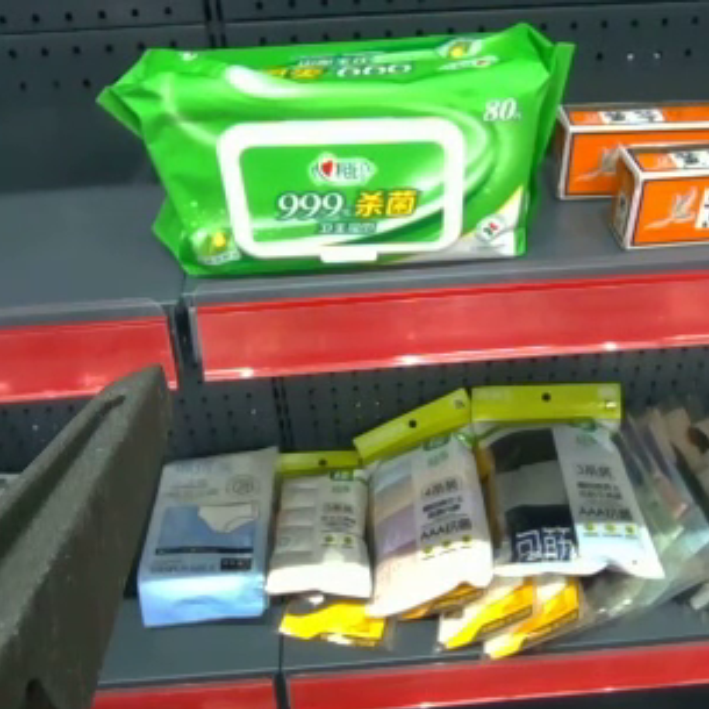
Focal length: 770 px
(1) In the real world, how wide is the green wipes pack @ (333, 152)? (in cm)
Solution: Close to 10.6 centimetres.
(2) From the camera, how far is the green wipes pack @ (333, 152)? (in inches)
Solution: Depth: 13.8 inches.
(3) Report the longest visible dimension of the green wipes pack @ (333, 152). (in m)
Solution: That's around 0.183 metres.
